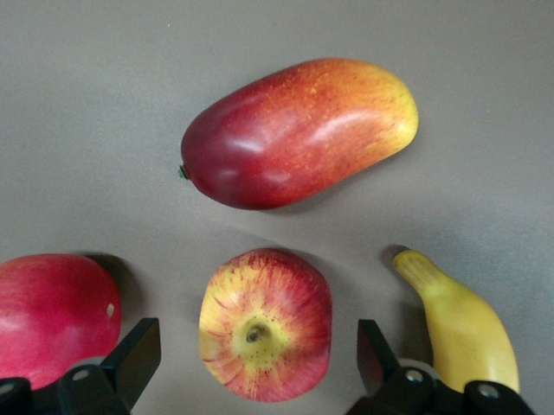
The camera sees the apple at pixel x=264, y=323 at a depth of 0.150 metres.
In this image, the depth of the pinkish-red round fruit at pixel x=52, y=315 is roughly 0.164 metres.
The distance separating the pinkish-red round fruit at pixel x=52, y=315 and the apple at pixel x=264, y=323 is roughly 0.107 metres.
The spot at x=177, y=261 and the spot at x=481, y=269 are 0.188 metres apart.
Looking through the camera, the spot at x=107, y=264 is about 0.221 metres away.
